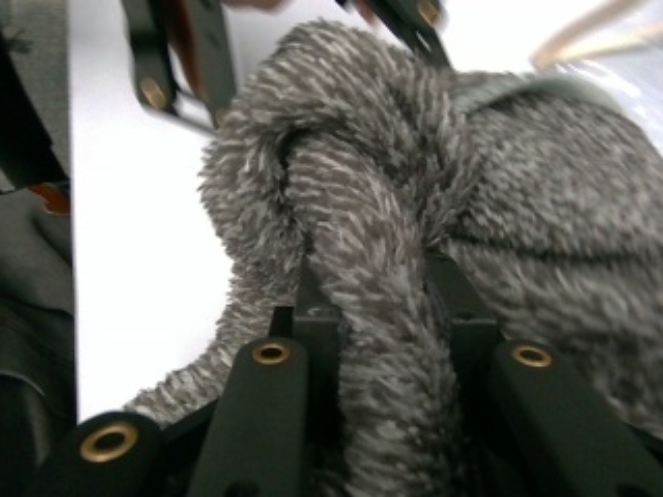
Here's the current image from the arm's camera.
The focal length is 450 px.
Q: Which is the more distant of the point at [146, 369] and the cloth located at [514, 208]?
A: the point at [146, 369]
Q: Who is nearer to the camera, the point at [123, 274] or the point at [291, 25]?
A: the point at [123, 274]
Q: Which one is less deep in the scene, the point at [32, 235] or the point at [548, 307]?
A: the point at [548, 307]
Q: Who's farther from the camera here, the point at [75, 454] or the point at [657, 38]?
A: the point at [657, 38]
